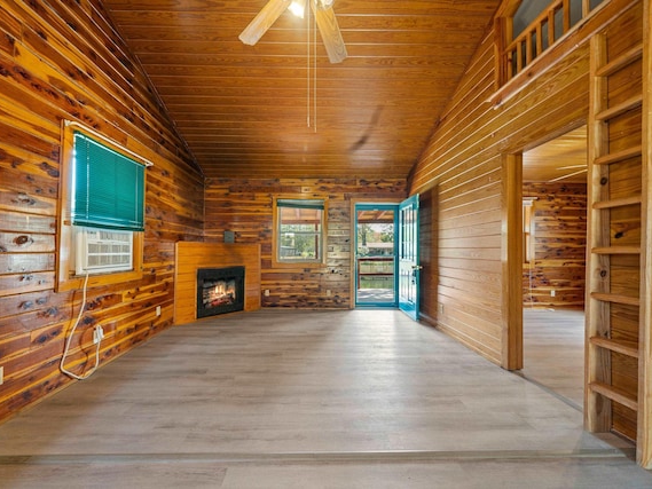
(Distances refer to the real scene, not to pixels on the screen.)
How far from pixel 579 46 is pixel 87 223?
156 inches

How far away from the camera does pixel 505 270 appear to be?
2813mm

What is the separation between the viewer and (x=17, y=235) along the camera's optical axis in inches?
75.9

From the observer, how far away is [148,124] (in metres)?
3.54

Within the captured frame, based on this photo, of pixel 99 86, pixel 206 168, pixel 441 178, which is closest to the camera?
pixel 99 86

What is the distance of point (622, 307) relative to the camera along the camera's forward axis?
1.84 metres

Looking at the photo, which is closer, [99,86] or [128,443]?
[128,443]

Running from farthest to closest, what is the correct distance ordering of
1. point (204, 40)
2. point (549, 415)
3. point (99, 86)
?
point (204, 40)
point (99, 86)
point (549, 415)

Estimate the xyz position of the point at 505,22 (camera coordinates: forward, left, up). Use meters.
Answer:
(2.94, -1.72, 2.14)

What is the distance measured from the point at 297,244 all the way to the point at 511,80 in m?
4.12

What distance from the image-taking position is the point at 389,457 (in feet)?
5.43

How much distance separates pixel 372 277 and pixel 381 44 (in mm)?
5646

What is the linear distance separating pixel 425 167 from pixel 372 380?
347 cm

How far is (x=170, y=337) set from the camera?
364cm

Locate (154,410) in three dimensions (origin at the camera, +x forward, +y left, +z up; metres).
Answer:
(2.02, 1.19, -1.15)

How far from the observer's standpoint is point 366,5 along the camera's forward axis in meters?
2.96

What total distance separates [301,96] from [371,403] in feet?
11.6

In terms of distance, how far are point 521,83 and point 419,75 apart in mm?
1289

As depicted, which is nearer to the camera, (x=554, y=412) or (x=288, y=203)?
(x=554, y=412)

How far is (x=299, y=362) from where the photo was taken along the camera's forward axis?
2.91 m

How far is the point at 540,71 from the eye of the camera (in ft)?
8.06

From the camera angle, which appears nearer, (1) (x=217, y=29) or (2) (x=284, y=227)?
(1) (x=217, y=29)

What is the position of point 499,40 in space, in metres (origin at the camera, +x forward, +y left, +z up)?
(2.95, -1.67, 1.97)
